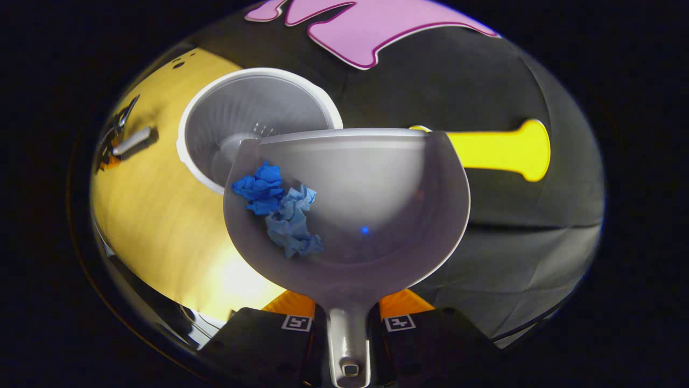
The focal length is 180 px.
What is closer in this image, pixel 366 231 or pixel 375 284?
pixel 375 284

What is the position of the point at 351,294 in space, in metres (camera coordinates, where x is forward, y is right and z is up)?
(0.101, 0.004, -0.074)

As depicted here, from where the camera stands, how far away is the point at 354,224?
6.11 inches

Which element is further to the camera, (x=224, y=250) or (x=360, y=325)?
(x=224, y=250)

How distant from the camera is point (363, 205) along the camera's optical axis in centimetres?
15.7

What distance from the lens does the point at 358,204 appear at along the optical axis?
6.18 inches

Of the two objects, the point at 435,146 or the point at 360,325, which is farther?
the point at 435,146

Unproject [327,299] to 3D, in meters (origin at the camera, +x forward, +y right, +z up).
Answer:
(0.093, -0.012, -0.075)

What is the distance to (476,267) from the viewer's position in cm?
40.7

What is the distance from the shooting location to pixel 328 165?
16.2 cm

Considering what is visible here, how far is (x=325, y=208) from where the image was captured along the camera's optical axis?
6.24 inches

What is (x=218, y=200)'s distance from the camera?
30.3 centimetres

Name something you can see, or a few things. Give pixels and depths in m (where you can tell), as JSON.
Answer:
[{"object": "bin", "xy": [237, 118]}, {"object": "dustpan", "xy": [377, 215], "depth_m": 0.155}]

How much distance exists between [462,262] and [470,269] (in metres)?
0.05

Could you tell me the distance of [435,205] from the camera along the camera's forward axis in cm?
14.6

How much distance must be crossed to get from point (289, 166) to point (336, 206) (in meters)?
0.07

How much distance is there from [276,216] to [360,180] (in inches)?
3.30

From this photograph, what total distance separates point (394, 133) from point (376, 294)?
0.16 metres
